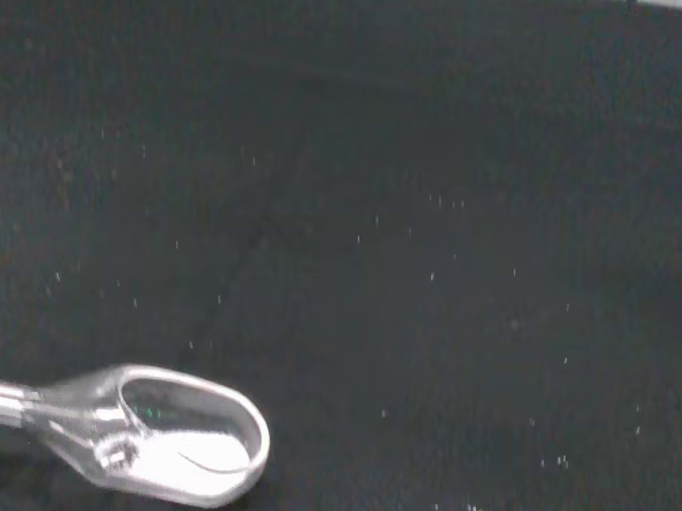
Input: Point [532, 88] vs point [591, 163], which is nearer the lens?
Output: point [591, 163]
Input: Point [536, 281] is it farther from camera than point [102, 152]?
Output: no
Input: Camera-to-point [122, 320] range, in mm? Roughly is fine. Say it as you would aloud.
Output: three hundred twelve millimetres
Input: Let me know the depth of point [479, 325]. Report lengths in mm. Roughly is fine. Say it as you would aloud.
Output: three hundred thirty-three millimetres
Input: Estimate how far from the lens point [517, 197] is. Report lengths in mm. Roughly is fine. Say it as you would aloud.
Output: four hundred twenty-eight millimetres
